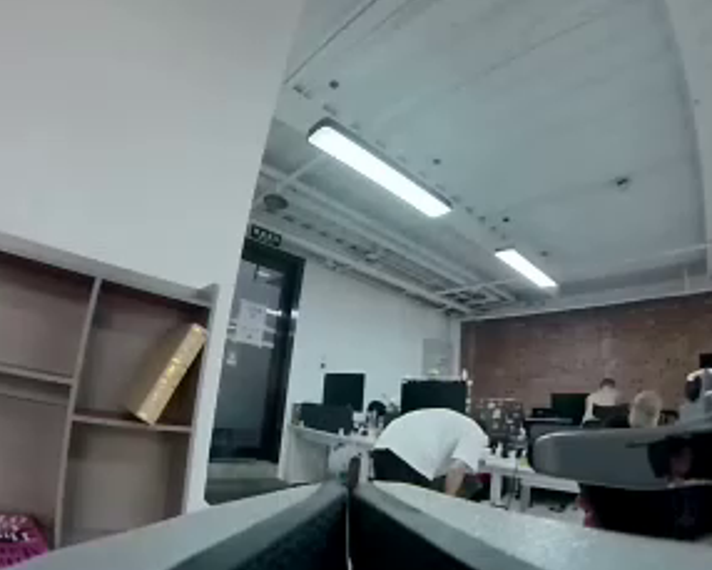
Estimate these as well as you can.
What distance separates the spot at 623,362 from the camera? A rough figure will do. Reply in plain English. I'd say 15 feet.
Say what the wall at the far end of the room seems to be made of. Reddish-brown brick
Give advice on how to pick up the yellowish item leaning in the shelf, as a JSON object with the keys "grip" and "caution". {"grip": "Close the gripper across its narrow thickness near the upper end", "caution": "Lift it gently and avoid hitting the shelf's side panel"}
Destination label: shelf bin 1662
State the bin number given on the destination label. Bin 1662
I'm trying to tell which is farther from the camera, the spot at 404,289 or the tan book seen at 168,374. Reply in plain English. The spot at 404,289 is farther.
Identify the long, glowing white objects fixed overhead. They are ceiling light fixtures.
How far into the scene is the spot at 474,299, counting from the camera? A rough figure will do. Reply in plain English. Its depth is about 19 feet.
